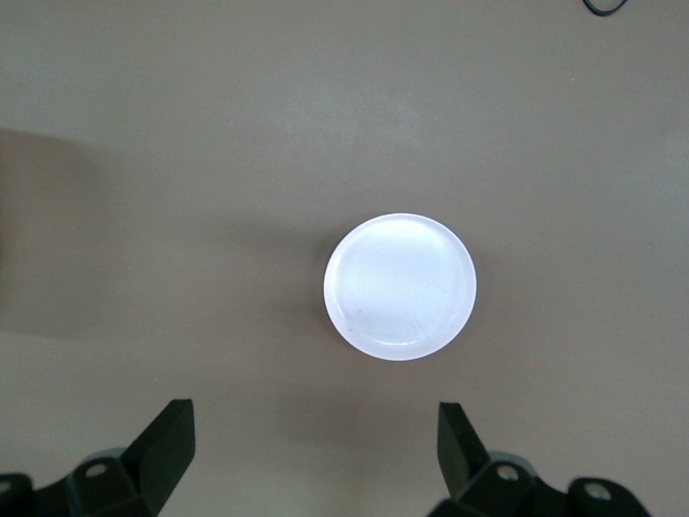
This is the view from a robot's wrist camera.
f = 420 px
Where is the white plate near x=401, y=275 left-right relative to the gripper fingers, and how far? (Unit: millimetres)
I'd say 80 mm right.
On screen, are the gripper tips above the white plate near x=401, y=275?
No.
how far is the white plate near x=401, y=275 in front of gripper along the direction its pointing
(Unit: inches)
13.9 in along the approach axis.
